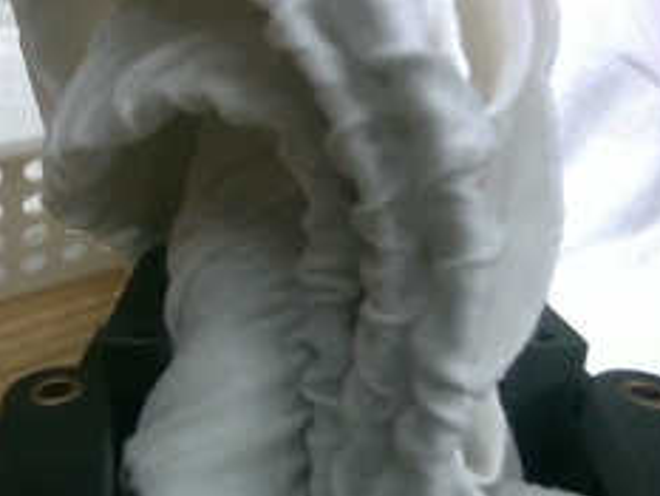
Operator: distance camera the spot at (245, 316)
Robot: About 0.072 m
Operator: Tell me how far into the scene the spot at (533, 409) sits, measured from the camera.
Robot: About 0.081 m
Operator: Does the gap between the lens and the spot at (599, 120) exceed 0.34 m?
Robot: No
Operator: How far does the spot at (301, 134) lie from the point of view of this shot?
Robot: About 0.063 m
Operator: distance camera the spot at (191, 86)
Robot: About 0.066 m
